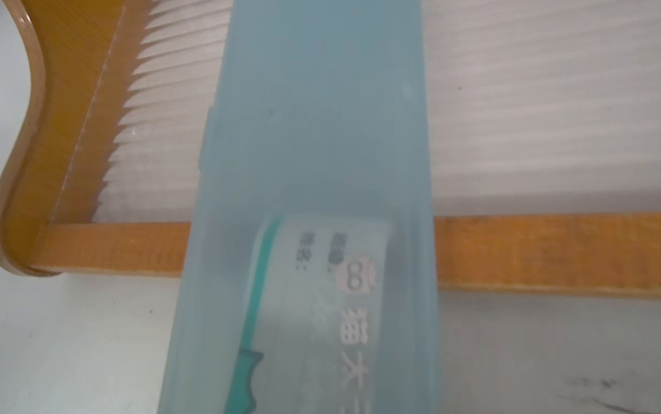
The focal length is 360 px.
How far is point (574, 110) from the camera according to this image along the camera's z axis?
0.127 meters

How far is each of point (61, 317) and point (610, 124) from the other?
230 millimetres

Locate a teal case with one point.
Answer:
(317, 120)

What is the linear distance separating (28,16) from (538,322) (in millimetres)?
244

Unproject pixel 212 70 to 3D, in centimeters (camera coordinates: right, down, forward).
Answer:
(-6.3, -6.6, 18.6)

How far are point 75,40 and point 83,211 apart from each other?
3.48 inches

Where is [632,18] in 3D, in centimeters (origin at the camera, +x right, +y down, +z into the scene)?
(9.9, -5.8, 13.5)

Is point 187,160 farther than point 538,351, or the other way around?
point 187,160

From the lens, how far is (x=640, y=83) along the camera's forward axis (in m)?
0.126

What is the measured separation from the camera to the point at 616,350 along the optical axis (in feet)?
0.347

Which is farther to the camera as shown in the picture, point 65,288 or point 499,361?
point 65,288

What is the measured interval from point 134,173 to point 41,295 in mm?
75

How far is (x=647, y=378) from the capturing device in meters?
0.103

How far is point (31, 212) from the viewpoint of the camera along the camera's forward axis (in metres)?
0.157

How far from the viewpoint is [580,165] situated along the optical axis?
0.396ft

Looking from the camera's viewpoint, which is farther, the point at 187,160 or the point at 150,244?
the point at 187,160

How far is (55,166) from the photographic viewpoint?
16.9 cm

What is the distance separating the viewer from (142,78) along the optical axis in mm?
198
